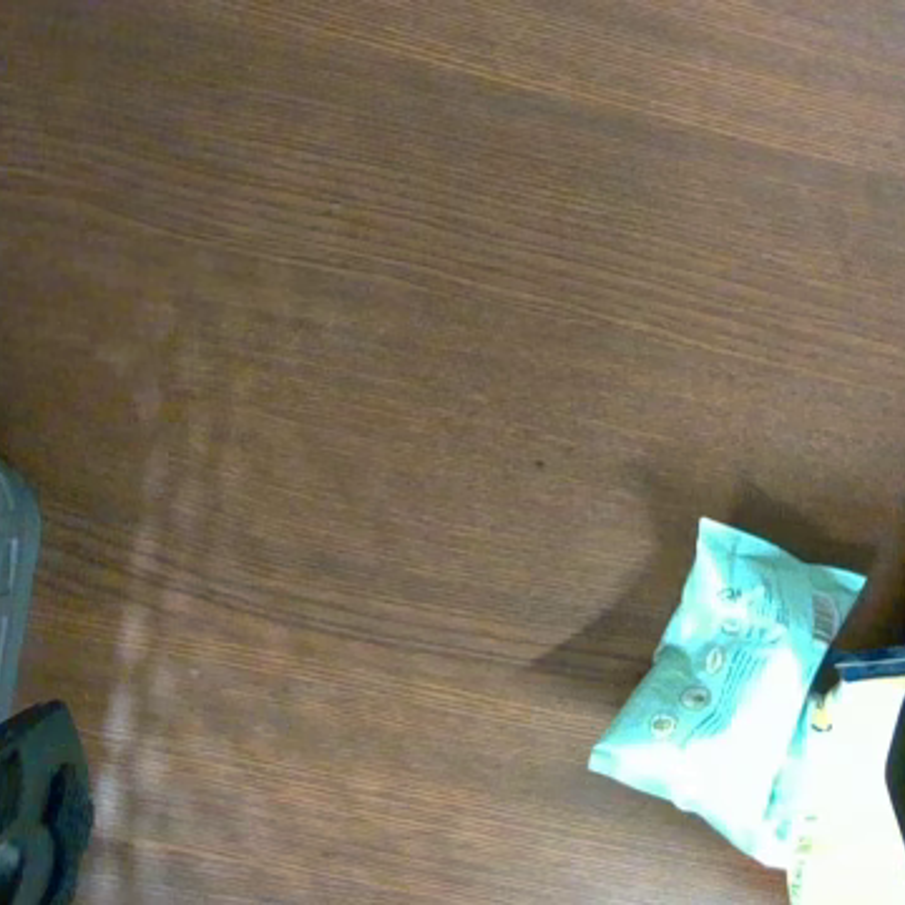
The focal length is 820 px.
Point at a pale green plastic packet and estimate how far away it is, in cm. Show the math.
Location: (695, 745)
Edge pixels: (688, 810), (804, 565)
Size in pixels = sqrt((804 - 688)^2 + (810 - 565)^2) = 271 px
Physical size ≈ 11.4 cm
Depth = focal length * physical size / size in pixels = 820 * 11.4 / 271 = 34.5 cm
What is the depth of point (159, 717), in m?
0.36
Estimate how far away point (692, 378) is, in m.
0.39
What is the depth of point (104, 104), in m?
0.38
